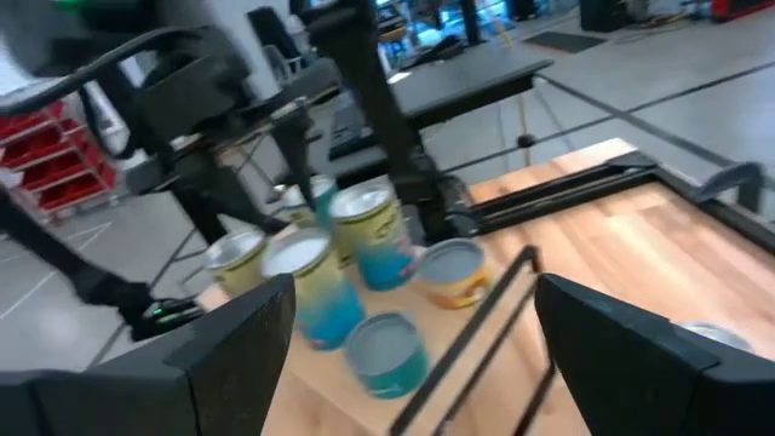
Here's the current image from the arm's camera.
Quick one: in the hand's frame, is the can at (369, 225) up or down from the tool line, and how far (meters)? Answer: Shift 0.082 meters down.
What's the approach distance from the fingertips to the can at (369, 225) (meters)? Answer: Approximately 0.257 meters.
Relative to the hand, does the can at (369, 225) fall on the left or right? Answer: Hmm, left.
